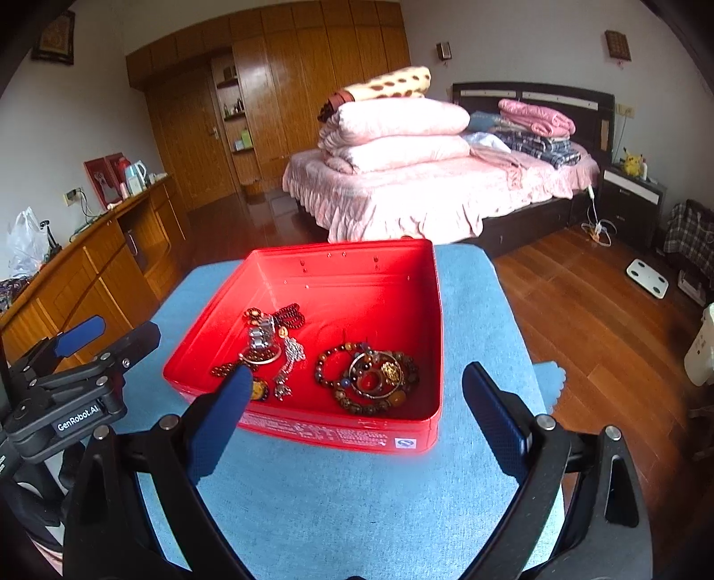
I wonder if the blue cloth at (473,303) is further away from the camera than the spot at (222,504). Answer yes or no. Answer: yes
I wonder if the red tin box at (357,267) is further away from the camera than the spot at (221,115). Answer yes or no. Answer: no
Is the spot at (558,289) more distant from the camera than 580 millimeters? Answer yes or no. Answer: yes
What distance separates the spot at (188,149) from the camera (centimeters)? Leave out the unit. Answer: 282.3
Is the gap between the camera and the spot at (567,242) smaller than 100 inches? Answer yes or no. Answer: yes
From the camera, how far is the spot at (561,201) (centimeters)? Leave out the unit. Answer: 122.3
